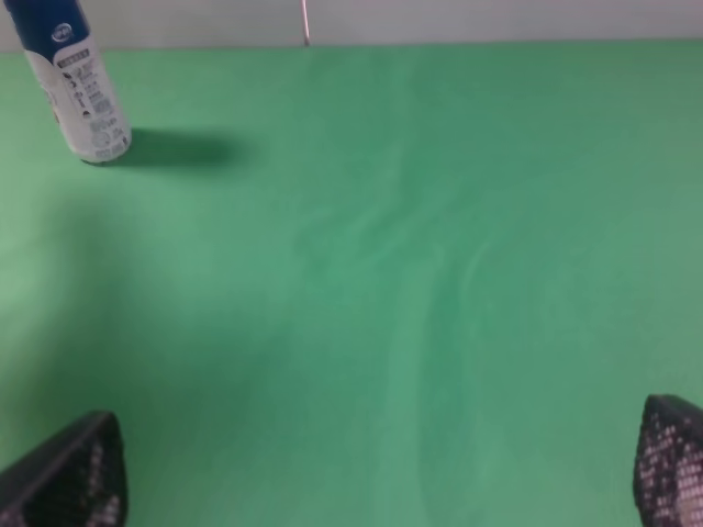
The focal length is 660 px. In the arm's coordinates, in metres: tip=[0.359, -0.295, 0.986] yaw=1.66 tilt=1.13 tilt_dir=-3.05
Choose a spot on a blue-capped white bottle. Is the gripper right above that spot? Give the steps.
Blue-capped white bottle: at (62, 52)
Spot straight below the gripper: below the image
Offset right in the image: about -0.205 m
Offset up in the image: about 0.370 m
Image right, in the arm's axes = (cos(yaw), sin(yaw)) = (cos(1.66), sin(1.66)) = (-0.089, 0.996)
Image up, in the arm's axes = (-sin(yaw), cos(yaw)) = (-0.996, -0.089)
Move = offset right * image right + offset up * image up = -0.205 * (-0.089, 0.996) + 0.370 * (-0.996, -0.089) = (-0.350, -0.237) m
New position = tip + move = (0.359, -0.295) + (-0.350, -0.237) = (0.009, -0.532) m
Distance to move = sqrt((-0.350)^2 + (-0.237)^2) = 0.423 m
Lined up (within 0.02 m)? 0.423 >= 0.02, so no
